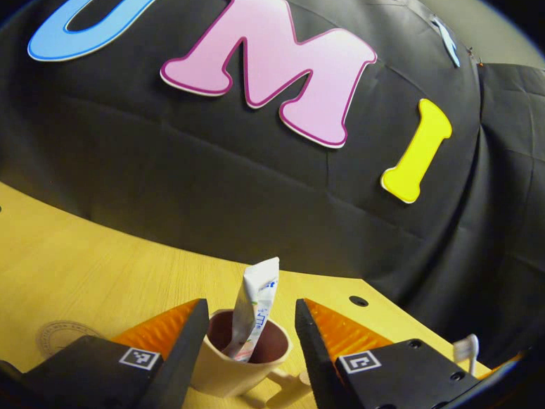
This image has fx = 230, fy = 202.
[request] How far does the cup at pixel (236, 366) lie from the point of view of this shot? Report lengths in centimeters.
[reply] around 12.6 centimeters
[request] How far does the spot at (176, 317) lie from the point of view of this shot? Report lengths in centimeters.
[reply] around 10.8 centimeters
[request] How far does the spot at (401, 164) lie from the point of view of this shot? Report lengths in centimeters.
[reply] around 46.7 centimeters
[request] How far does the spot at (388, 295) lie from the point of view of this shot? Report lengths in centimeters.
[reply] around 68.9 centimeters
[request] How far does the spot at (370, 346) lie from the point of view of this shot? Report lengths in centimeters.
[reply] around 8.2 centimeters
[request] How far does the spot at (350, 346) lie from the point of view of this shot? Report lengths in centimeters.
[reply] around 8.5 centimeters
